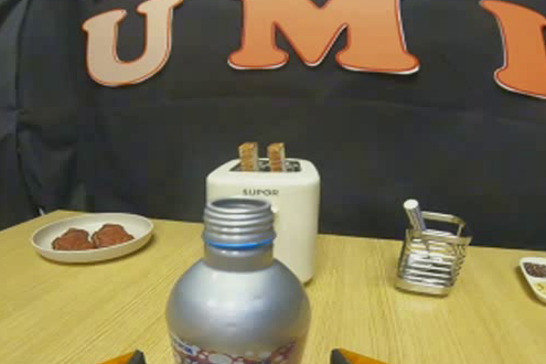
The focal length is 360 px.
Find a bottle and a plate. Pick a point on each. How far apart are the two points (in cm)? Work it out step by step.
Bottle: pixel (241, 308), depth ≈ 14.8 cm
Plate: pixel (137, 225), depth ≈ 63.1 cm
Gap across the image ≈ 17.8 cm
Depth gap = 63.1 − 14.8 = 48.3 cm
Total distance = √(gap across the image² + depth gap²) = √(17.8² + 48.3²) = 51.5 cm
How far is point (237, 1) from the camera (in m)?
0.592
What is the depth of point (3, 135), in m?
0.733
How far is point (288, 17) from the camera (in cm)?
57.6
